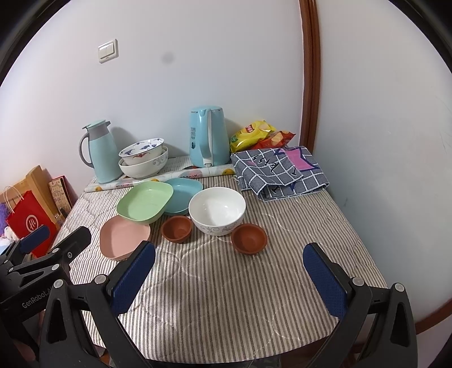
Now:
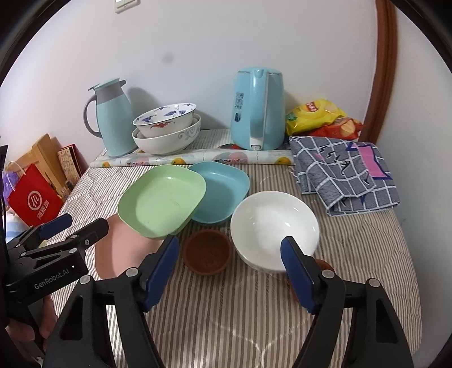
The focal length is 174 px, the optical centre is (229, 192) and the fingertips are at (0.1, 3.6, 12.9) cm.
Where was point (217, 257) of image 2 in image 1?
[183, 230]
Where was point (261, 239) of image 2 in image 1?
[210, 217]
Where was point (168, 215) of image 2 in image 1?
[149, 212]
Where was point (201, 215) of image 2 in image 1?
[171, 209]
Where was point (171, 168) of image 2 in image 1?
[150, 183]
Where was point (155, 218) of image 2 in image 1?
[141, 214]
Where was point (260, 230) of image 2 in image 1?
[209, 212]
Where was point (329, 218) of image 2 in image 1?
[263, 202]
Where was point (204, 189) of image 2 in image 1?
[171, 193]
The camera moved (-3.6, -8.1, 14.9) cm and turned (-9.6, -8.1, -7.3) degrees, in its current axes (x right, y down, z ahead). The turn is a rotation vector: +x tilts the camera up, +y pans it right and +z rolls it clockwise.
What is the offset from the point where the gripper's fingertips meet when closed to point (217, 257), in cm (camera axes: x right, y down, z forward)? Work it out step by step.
Same point in image 1: (183, 230)
Lens distortion: small
With the camera's turn undone = (183, 230) rotated by (9.6, 8.1, 7.3) degrees = (207, 195)
Shift in y = 195 - 257 = -62 px
Pixels from centre = 195 - 192 = 3 px
Depth = (focal length * move down - pixels from centre * move ahead) / shift = (174 * (-8.1) - 3 * 14.9) / (-62) = (-1409.4 - 44.7) / (-62) = -1454.1 / (-62) = 23.5 cm
Right of the camera ~ -1.7 cm
Down from the camera ~ 9.1 cm
Offset = (right, down, depth) - fingertips = (-1.7, 9.1, 23.5) - (0.1, 3.6, 12.9) = (-1.8, 5.5, 10.6) cm
Between the fingers? no
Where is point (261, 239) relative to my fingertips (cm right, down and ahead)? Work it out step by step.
Same point in image 1: (210, 217)
Lens distortion: small
With the camera's turn undone = (210, 217) rotated by (9.6, 8.1, 7.3) degrees = (234, 187)
Shift in y = 187 - 239 = -52 px
Pixels from centre = 187 - 192 = -5 px
Depth = (focal length * move down - pixels from centre * move ahead) / shift = (174 * (-8.1) - (-5) * 14.9) / (-52) = (-1409.4 - (-74.5)) / (-52) = -1334.9 / (-52) = 25.7 cm
Right of the camera ~ 4.9 cm
Down from the camera ~ 7.2 cm
Offset = (right, down, depth) - fingertips = (4.9, 7.2, 25.7) - (0.1, 3.6, 12.9) = (4.8, 3.6, 12.8) cm
Between the fingers? no
